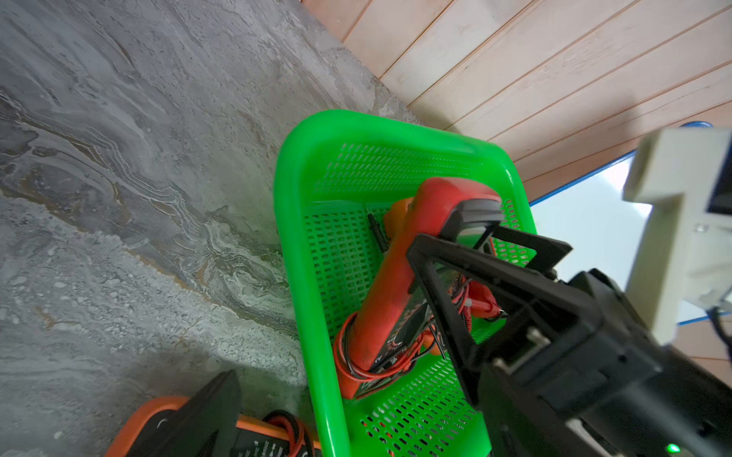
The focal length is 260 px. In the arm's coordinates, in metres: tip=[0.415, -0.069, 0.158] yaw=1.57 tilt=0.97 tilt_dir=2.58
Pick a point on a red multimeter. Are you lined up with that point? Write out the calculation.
Red multimeter: pixel (396, 277)
Going straight down, the gripper lands at: (300, 362)
Offset right in the picture ≈ 0.055 m
Offset up in the picture ≈ 0.044 m
Picture right, in the arm's axes = (cos(yaw), sin(yaw)) = (cos(1.57), sin(1.57)) = (0.001, 1.000)
Picture up, in the arm's axes = (-sin(yaw), cos(yaw)) = (-1.000, 0.001)
Move = offset right * picture right + offset up * picture up = 0.055 * (0.001, 1.000) + 0.044 * (-1.000, 0.001) = (-0.044, 0.055) m
New position = tip + move = (0.415, -0.069) + (-0.044, 0.055) = (0.371, -0.014) m
Length of the move = sqrt((-0.044)^2 + 0.055^2) = 0.070 m
Lined up (within 0.02 m)? 0.070 >= 0.02, so no
